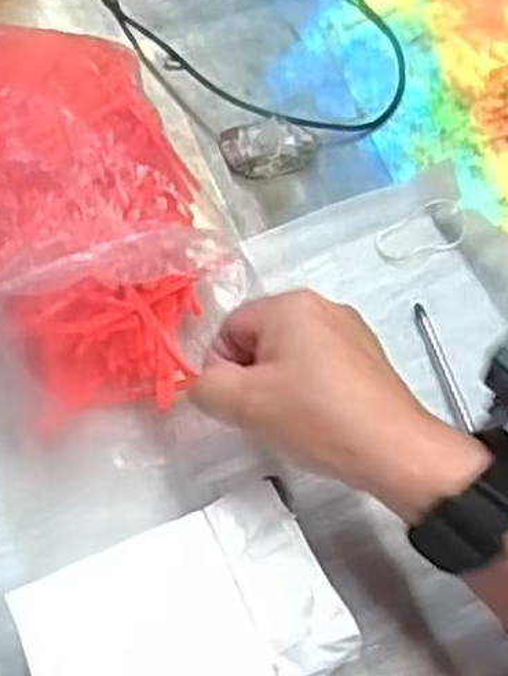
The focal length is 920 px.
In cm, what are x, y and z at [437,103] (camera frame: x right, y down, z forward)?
(11.7, -15.0, 59.8)

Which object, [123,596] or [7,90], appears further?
[7,90]

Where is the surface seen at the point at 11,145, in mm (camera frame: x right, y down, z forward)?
(-113, -90, 429)

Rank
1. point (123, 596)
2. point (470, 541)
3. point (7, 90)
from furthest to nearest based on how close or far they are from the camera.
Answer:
point (7, 90) → point (123, 596) → point (470, 541)

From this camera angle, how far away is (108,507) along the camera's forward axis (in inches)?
17.24

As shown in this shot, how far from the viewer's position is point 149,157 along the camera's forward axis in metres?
0.46

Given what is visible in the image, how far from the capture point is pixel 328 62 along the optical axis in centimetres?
61.8

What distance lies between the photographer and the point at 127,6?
0.63 meters

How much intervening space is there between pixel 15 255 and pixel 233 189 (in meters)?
0.18

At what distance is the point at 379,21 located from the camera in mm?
639

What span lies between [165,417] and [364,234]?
0.16 meters

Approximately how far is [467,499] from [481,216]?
0.861 feet

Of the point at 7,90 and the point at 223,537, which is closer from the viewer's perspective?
the point at 223,537

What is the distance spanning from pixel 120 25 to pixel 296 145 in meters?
0.16

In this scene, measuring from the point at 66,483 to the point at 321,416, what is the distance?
6.20 inches

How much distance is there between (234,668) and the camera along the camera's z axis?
0.37 meters

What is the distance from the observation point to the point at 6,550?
42.2 cm

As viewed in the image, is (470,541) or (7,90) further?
(7,90)

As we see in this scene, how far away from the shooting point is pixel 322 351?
350 millimetres

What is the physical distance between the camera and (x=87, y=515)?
43.5cm

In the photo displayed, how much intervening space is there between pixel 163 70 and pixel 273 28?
95mm

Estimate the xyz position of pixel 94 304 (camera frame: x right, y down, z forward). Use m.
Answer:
(-0.076, -0.016, 0.438)

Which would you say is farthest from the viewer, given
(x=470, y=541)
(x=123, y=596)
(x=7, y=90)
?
(x=7, y=90)
